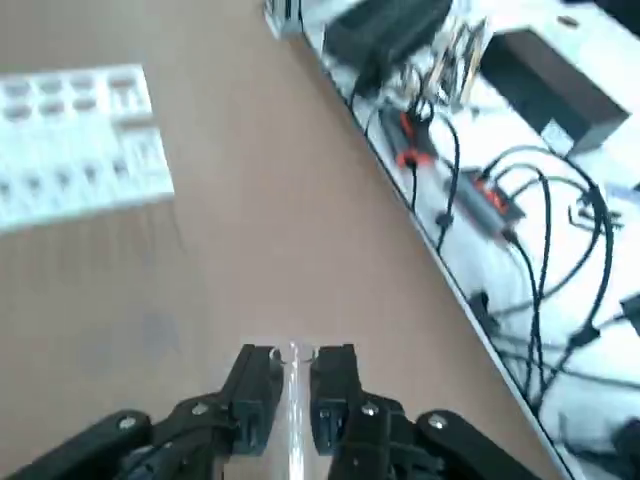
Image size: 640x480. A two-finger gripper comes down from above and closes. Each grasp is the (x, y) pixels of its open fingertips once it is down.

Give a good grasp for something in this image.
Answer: [[440, 171], [501, 180]]

